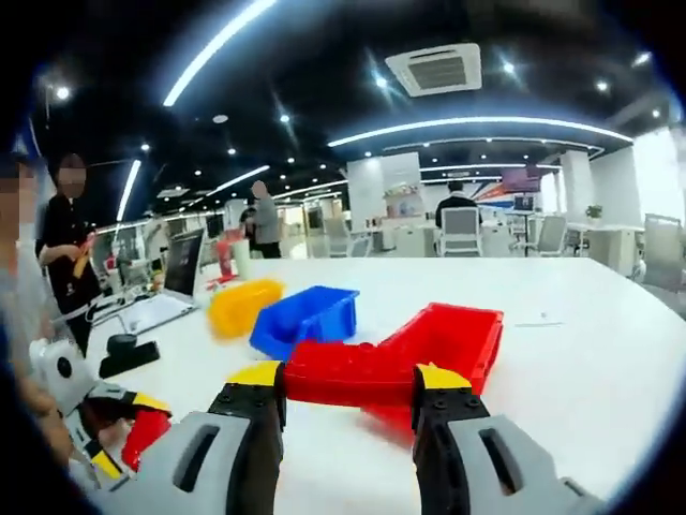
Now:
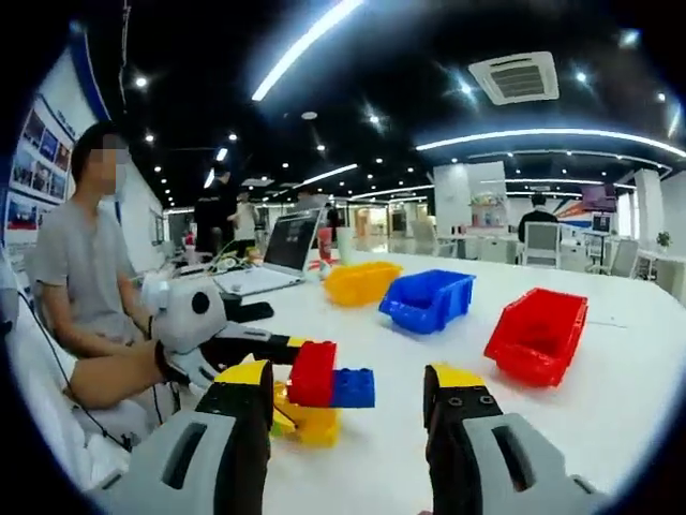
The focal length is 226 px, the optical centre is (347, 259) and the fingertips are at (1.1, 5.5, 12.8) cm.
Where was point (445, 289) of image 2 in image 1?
[311, 320]
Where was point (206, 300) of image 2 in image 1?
[68, 365]
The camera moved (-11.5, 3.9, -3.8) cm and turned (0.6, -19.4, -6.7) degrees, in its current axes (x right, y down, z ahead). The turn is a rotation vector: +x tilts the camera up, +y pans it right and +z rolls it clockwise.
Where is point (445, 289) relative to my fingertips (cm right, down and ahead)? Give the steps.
Match in image 1: (311, 320)
Lens distortion: too large to triangulate
Depth by eye ≈ 33.7 cm
Right of the camera ≈ 15.7 cm
Down from the camera ≈ 4.8 cm
From the fingertips = (right, down, depth) - fingertips = (15.7, 4.8, 33.7) - (1.1, 5.5, 12.8) = (14.6, -0.7, 20.9) cm
Between the fingers? no
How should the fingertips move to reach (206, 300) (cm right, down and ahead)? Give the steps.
Match in image 1: (68, 365)
Lens distortion: too large to triangulate
Depth by eye ≈ 19.1 cm
Right of the camera ≈ -14.1 cm
Down from the camera ≈ 4.2 cm
From the fingertips = (right, down, depth) - fingertips = (-14.1, 4.2, 19.1) - (1.1, 5.5, 12.8) = (-15.2, -1.3, 6.3) cm
Between the fingers? no
